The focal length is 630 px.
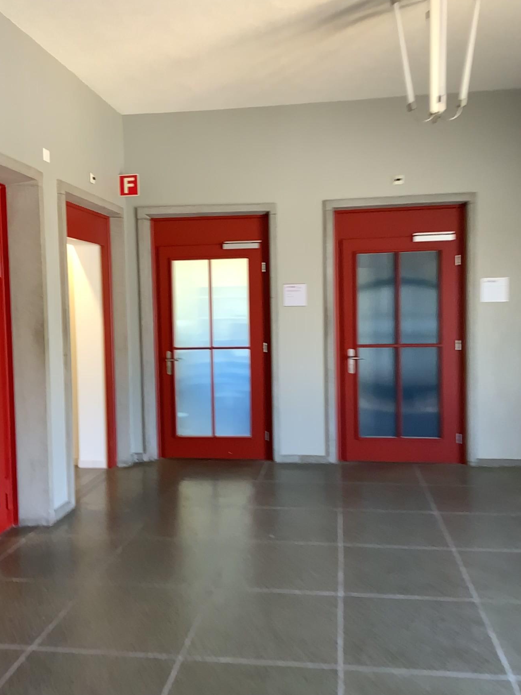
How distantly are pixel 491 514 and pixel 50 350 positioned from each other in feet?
10.8

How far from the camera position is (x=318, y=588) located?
3.38 m

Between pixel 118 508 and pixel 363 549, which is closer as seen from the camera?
pixel 363 549

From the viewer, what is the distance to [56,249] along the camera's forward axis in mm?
4463

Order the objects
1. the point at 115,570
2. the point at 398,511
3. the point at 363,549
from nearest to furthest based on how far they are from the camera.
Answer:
the point at 115,570, the point at 363,549, the point at 398,511

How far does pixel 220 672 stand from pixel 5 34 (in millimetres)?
3770

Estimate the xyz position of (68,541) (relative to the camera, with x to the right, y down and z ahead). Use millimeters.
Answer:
(-1236, 1243, 4097)

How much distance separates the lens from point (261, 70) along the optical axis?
16.2ft

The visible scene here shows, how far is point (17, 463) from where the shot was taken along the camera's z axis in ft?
14.4

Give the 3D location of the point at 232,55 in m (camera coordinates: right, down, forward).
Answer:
(-0.21, -2.14, 4.59)

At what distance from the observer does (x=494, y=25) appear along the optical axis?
13.7 ft

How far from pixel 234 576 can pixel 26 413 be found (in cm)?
189

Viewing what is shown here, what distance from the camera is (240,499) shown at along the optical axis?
488 centimetres

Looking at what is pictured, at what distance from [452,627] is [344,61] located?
388 cm

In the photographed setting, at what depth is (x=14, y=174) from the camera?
414cm

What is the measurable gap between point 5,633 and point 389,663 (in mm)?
1733

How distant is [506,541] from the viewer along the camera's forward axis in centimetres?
398

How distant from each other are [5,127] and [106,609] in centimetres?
287

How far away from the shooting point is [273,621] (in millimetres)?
3052

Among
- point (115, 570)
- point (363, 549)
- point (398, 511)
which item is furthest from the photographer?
point (398, 511)

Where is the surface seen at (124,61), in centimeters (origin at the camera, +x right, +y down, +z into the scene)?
(-103, -217, 474)
